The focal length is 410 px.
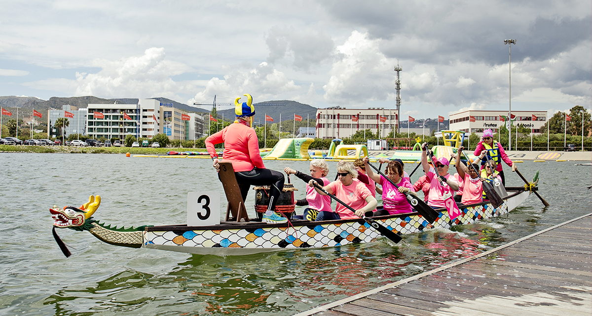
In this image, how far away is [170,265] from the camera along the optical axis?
6234mm

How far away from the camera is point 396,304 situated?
387 cm

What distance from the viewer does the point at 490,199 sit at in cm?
1008

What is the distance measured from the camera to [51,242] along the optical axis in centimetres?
784

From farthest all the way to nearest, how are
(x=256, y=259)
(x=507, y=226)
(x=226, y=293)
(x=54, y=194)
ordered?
(x=54, y=194) > (x=507, y=226) > (x=256, y=259) > (x=226, y=293)

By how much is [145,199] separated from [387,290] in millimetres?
12030

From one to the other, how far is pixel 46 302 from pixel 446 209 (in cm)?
712

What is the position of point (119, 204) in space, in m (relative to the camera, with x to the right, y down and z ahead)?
(-5.72, 1.50, 13.17)

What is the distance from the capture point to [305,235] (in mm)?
6387

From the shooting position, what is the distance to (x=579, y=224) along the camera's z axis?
8.26m

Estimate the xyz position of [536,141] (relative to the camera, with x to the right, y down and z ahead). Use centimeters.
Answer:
(3919, -261, 6612)

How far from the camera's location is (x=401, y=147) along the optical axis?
70812 millimetres

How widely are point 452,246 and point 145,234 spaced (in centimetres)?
534

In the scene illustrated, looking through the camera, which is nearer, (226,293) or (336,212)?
(226,293)

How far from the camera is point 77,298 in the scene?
490cm

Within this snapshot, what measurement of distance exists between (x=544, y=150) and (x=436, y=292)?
69061 millimetres

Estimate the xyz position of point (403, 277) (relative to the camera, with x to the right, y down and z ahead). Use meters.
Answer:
(1.48, 1.65, 5.59)

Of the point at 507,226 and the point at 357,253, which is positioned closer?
the point at 357,253

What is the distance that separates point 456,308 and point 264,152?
48419 mm

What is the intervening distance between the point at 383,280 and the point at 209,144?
126 inches

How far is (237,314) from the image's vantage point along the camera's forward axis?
174 inches

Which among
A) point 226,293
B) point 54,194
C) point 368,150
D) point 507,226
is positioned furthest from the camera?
point 368,150

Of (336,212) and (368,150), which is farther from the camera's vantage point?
(368,150)
